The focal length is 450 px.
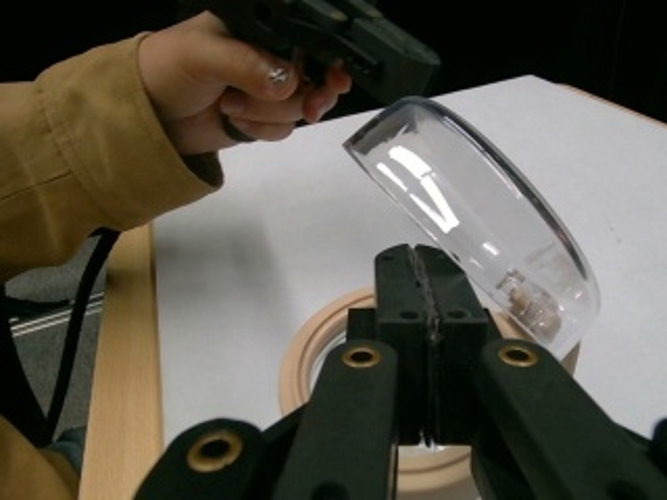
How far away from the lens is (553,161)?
15.76 inches

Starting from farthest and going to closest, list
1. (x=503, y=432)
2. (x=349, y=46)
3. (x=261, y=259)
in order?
(x=261, y=259) > (x=349, y=46) > (x=503, y=432)

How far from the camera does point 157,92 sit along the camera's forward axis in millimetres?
261

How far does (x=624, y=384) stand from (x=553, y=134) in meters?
0.298

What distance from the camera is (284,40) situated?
0.658ft

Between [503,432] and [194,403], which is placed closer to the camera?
[503,432]

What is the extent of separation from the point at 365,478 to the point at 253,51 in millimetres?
209

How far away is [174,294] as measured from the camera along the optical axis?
0.324 metres

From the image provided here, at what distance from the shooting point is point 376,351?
0.069 meters

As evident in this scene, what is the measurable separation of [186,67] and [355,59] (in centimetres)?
9.9

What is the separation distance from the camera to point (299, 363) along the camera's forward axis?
150mm

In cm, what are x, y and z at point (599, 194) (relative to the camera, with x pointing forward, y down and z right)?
(35.2, -4.5, 21.8)

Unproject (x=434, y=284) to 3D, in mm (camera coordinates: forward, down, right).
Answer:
(86, 7, 20)

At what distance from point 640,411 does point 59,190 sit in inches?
13.35

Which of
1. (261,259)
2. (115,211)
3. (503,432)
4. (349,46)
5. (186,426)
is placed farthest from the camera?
(261,259)

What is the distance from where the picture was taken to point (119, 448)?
9.58 inches

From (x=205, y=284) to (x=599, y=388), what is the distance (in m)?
0.254

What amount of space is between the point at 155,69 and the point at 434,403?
0.244 metres

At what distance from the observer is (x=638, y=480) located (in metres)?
0.043

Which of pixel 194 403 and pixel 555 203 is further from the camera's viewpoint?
pixel 555 203

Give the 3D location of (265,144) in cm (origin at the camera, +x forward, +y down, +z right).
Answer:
(49.6, -11.3, -7.1)

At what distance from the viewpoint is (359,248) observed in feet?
1.108
